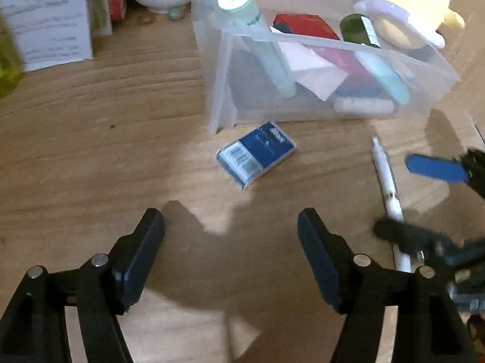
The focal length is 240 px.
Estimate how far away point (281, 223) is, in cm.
13.3
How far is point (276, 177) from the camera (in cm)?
15.0
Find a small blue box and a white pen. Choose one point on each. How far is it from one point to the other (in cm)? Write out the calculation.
Small blue box: pixel (247, 158), depth ≈ 14.6 cm
White pen: pixel (387, 181), depth ≈ 15.4 cm
Difference across the image ≈ 11.0 cm
Depth difference = 15.4 − 14.6 = 0.8 cm
Straight-line distance = √(difference across the image² + depth difference²) = √(11.0² + 0.8²) = 11.0 cm
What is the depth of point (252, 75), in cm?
12.4
